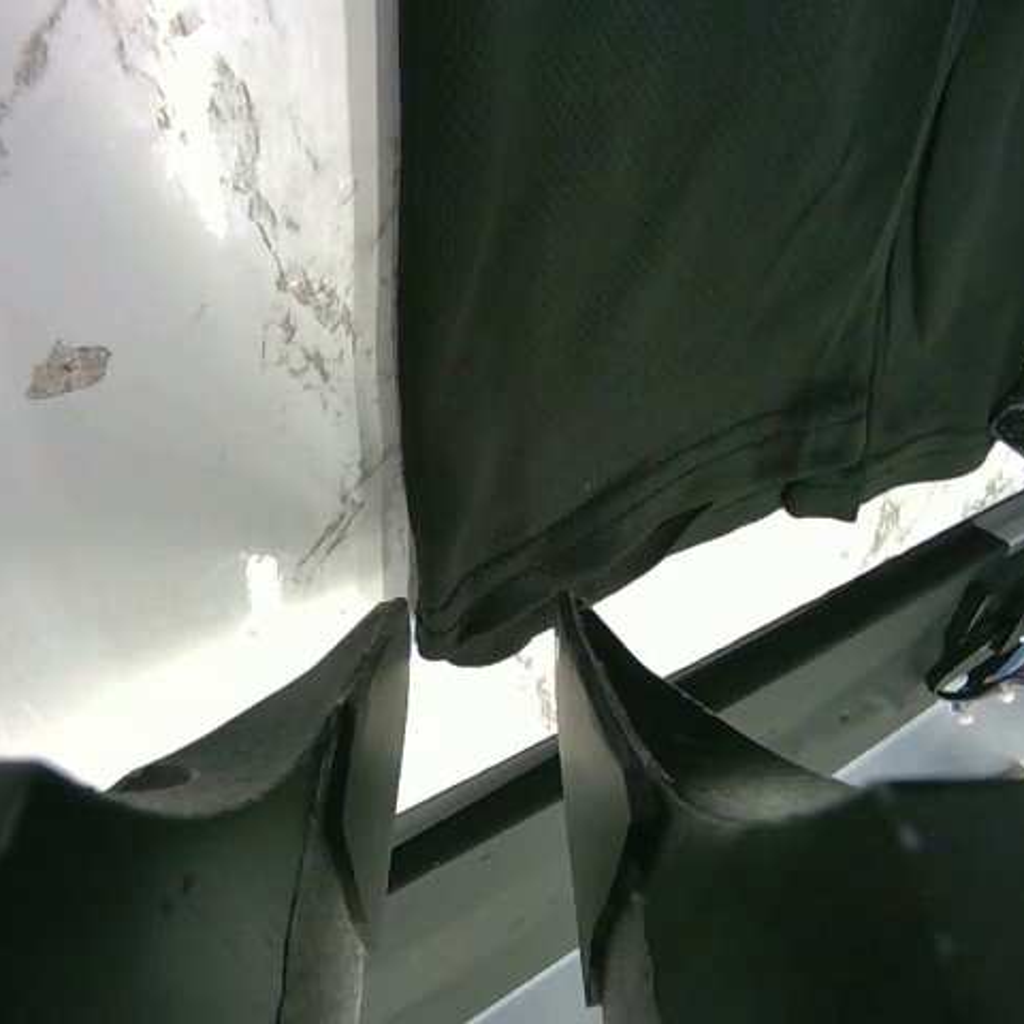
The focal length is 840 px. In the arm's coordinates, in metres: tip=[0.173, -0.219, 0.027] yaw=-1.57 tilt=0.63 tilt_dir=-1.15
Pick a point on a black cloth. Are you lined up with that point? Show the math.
Black cloth: pixel (737, 254)
Going straight down, the gripper lands at: (429, 570)
Offset right in the picture ≈ 0.069 m
Offset up in the picture ≈ 0.049 m
Picture right, in the arm's axes = (cos(yaw), sin(yaw)) = (cos(-1.57), sin(-1.57)) = (0.001, -1.000)
Picture up, in the arm's axes = (-sin(yaw), cos(yaw)) = (1.000, 0.001)
Move = offset right × picture right + offset up × picture up = 0.069 × (0.001, -1.000) + 0.049 × (1.000, 0.001) = (0.049, -0.069) m
Goal = tip + move = (0.173, -0.219) + (0.049, -0.069) = (0.222, -0.288) m
Distance to move = √(0.049² + (-0.069)²) = 0.085 m
Lined up (within 0.02 m)? 0.085 ≥ 0.02, so no
